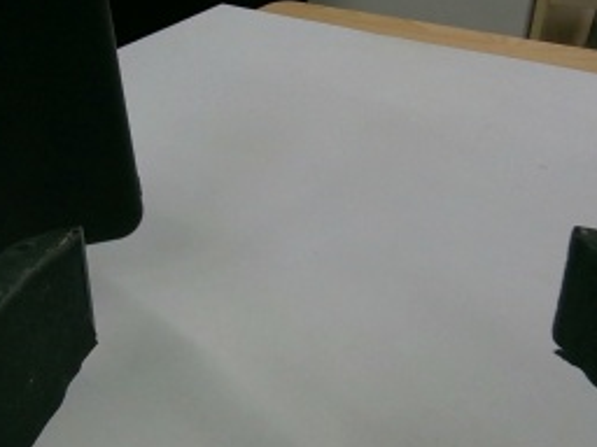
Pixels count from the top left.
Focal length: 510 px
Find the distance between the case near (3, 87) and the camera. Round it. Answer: About 14 cm.
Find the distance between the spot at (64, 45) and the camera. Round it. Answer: About 14 cm.
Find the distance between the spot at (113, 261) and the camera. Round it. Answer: About 26 cm.
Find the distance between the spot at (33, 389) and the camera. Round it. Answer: About 7 cm.
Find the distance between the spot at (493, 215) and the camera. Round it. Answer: About 26 cm.
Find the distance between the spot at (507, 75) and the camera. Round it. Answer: About 38 cm.
